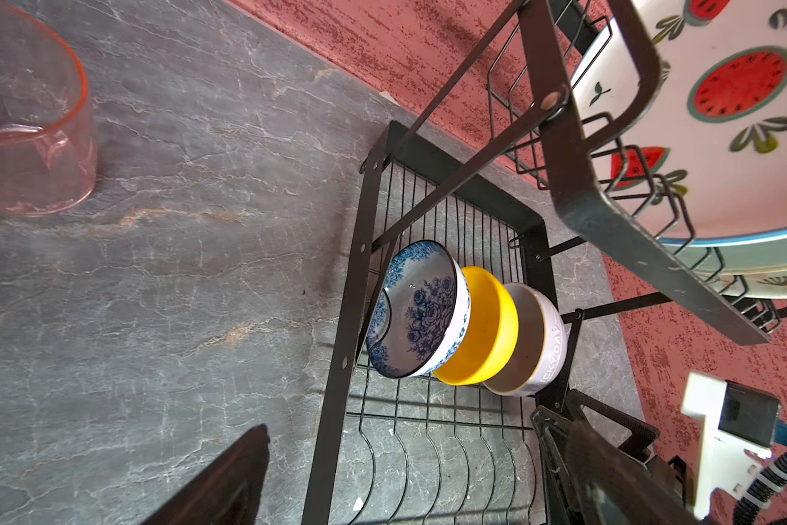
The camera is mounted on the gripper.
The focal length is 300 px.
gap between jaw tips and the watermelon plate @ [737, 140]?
approx. 208 millimetres
